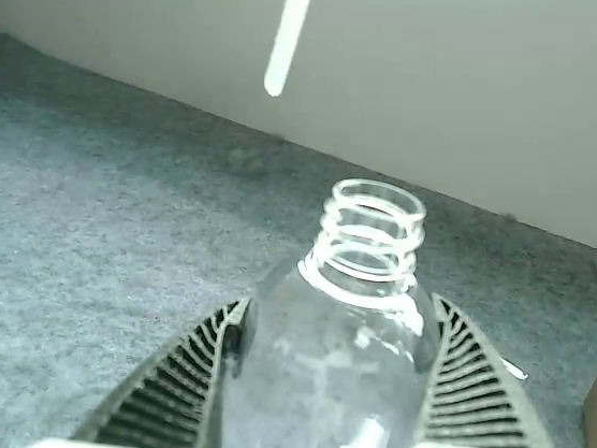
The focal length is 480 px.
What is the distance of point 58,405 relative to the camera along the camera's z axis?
235 millimetres

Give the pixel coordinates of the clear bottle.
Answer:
(374, 247)

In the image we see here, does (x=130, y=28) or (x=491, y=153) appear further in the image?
(x=130, y=28)

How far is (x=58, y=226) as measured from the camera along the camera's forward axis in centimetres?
34.9

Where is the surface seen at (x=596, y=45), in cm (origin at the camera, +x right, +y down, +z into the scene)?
(22.6, -13.5, 35.9)

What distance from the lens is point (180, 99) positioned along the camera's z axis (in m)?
0.576

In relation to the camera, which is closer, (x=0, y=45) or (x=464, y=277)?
(x=464, y=277)

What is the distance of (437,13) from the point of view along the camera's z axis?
15.80 inches

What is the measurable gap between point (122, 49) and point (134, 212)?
30.4 centimetres

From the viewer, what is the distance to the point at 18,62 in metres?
0.615

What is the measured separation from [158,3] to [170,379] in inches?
20.97

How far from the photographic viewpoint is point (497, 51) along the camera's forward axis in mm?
393

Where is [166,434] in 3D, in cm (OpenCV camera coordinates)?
(-2.2, 3.5, 8.2)

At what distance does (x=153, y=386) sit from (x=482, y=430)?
0.058 m

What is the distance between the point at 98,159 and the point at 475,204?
0.350 m

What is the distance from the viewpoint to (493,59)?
39.8 centimetres

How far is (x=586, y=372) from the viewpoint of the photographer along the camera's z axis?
29.8 cm

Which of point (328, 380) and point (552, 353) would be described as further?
point (552, 353)
